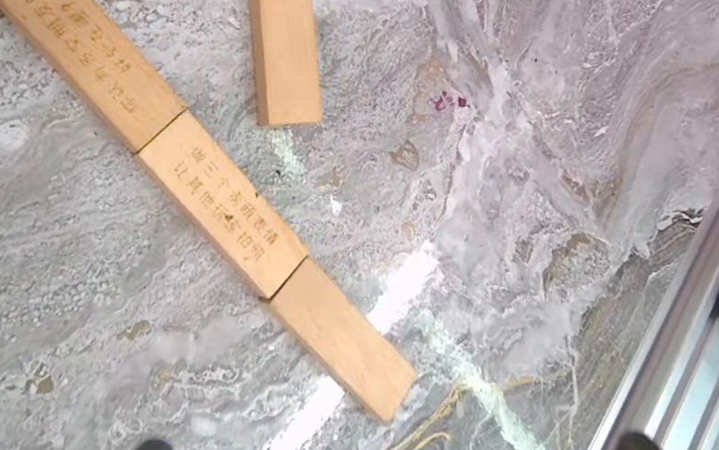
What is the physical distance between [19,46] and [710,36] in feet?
1.381

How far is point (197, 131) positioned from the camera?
0.798ft

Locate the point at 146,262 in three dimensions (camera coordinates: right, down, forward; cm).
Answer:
(-8.3, 1.2, 25.1)

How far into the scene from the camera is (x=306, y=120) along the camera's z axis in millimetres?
263

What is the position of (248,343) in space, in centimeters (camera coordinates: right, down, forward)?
(-4.6, 4.4, 27.1)

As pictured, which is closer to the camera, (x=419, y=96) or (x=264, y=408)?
(x=264, y=408)

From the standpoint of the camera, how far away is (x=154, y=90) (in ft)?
0.771

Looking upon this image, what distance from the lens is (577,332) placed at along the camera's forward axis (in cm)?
35.2

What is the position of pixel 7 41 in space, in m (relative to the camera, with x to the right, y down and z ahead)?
(-0.129, -0.064, 0.226)

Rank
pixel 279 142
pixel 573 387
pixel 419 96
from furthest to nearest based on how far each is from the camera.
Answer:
pixel 573 387 > pixel 419 96 > pixel 279 142

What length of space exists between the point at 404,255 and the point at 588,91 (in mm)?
154

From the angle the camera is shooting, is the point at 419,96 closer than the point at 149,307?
No

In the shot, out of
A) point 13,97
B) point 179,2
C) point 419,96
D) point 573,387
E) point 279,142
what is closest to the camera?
point 13,97

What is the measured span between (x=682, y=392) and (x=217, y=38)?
13.29 inches

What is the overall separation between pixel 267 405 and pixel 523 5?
235 mm

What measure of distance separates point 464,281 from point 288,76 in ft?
0.441

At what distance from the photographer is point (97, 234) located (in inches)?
9.56

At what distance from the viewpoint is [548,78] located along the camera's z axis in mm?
341

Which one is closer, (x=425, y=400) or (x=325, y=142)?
(x=325, y=142)

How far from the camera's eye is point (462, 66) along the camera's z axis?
31.5cm

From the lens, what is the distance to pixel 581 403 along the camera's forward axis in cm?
35.4

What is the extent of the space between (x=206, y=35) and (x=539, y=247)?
20.4 cm

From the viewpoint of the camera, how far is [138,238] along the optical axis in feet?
0.819
